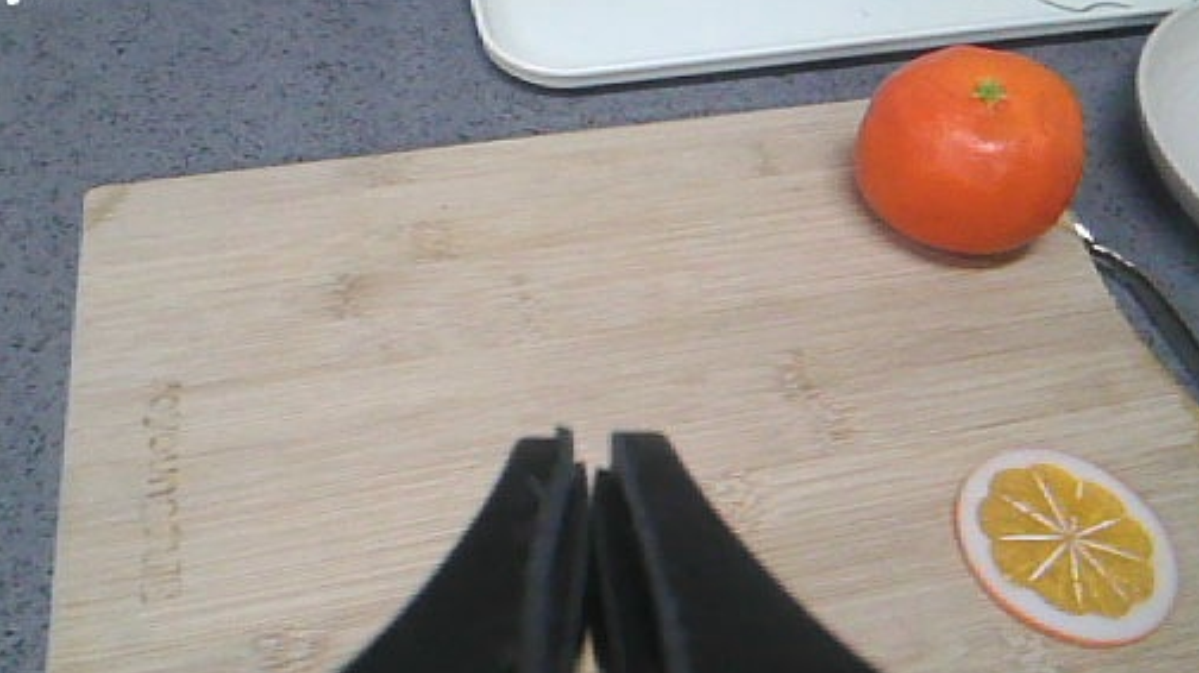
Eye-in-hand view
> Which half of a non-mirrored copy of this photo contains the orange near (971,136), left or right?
right
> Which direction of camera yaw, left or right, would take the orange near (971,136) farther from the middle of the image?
left
